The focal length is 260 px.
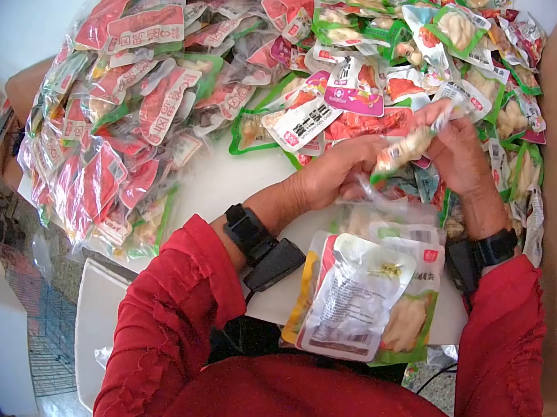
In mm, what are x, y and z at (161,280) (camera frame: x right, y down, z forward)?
(-124, 74, 240)

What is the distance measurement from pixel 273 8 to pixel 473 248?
1.651 ft

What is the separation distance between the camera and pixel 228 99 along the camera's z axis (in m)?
0.36

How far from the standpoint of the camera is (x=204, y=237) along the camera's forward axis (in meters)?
0.26

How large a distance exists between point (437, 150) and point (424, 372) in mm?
1056

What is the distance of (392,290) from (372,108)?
23.1 cm

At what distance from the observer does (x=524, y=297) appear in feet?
0.60

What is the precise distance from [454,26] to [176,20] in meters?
0.44

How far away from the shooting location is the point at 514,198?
0.26 m

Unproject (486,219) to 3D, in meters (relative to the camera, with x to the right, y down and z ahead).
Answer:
(0.239, 0.016, 0.228)

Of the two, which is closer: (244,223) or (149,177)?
(244,223)

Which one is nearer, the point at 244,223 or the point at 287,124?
the point at 244,223

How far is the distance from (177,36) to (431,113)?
38.8cm

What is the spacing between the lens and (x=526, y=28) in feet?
0.69

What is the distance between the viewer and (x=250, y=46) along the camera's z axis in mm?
371

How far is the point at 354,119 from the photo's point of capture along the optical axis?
31.6 centimetres

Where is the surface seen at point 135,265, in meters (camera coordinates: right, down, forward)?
(-0.215, 0.085, 0.332)

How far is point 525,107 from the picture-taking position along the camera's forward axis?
23.5cm

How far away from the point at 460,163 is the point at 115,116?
1.536 feet

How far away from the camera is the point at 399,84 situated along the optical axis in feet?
1.00

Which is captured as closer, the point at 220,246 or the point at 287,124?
the point at 220,246
